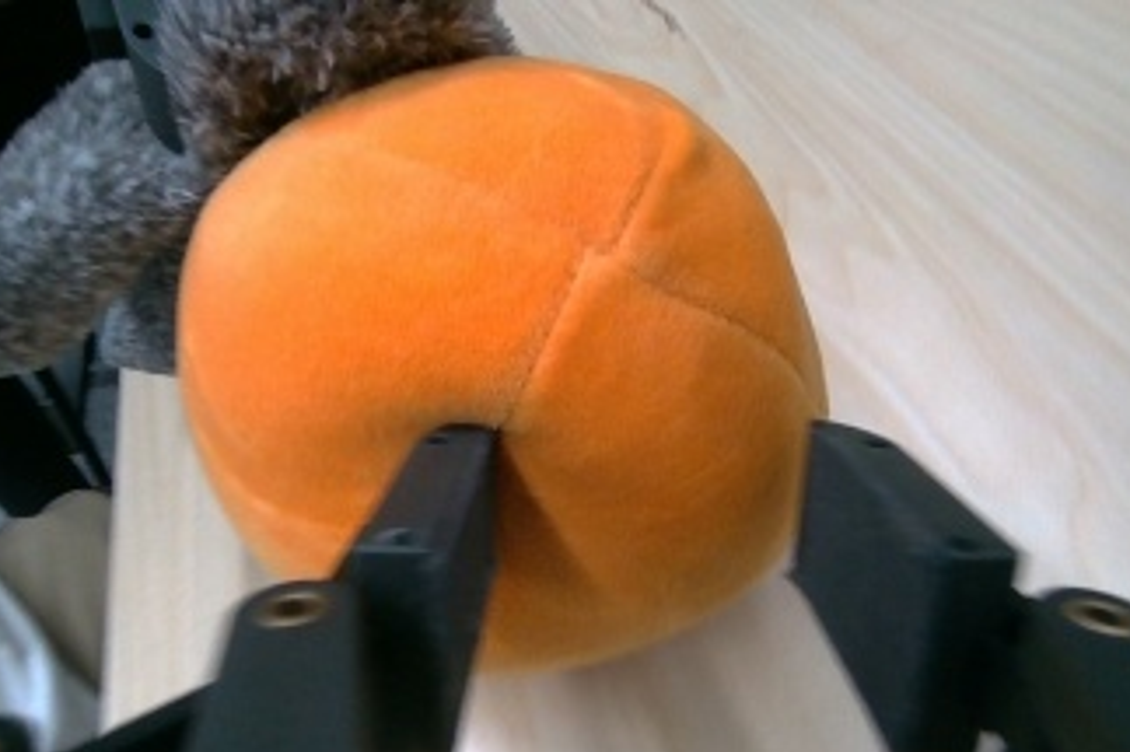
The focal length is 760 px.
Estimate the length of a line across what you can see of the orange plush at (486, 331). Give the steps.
Real span ≈ 9.4 cm
Endpoints: (406, 77), (590, 657)
Apparent span = √((590 - 406)² + (657 - 77)²) = 608 px
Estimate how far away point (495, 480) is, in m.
0.10
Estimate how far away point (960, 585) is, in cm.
7.0
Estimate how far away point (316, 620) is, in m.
0.06
